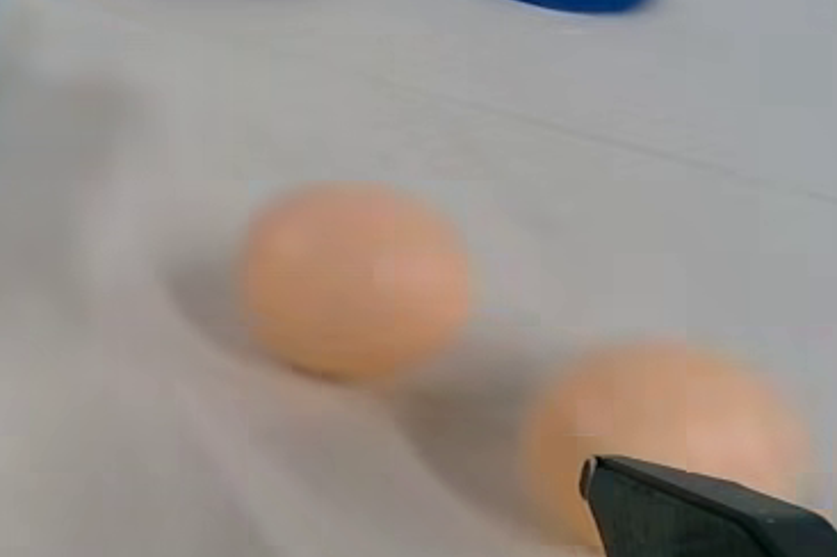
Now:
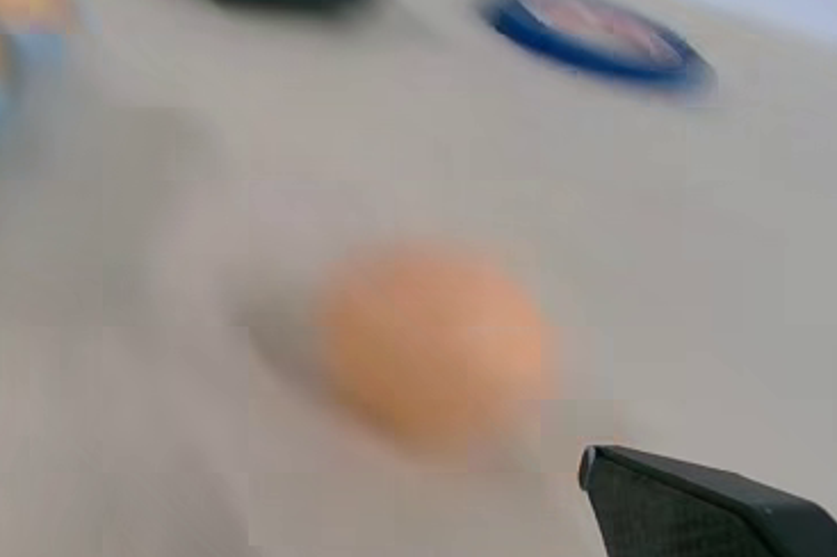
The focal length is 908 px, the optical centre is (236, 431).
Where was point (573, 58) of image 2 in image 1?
out of view
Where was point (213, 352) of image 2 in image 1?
[147, 319]
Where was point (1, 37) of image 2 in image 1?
out of view
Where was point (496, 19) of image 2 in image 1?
out of view
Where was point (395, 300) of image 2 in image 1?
[314, 251]
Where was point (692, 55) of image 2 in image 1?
out of view
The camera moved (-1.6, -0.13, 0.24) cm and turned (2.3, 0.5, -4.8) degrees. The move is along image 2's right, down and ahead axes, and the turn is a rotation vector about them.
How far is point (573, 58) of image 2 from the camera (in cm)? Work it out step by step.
In image 1: out of view, so can't triangulate
Depth ≈ 45.3 cm
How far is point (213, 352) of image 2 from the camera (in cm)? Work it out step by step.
In image 1: (147, 319)
Lens distortion: small
With the camera's turn undone = (147, 319) rotated by (-2.3, -0.5, 4.8) degrees = (148, 348)
Parallax in x = 148 − 213 = -65 px
Pixels from centre = 148 − 236 = -88 px
Depth = (focal length × move right − pixels from centre × move ahead) ÷ parallax = (908 × (-1.6) − (-88) × 0.24) ÷ (-65) = (-1452.8 − (-21.12)) ÷ (-65) = -1431.68 ÷ (-65) = 22.0 cm
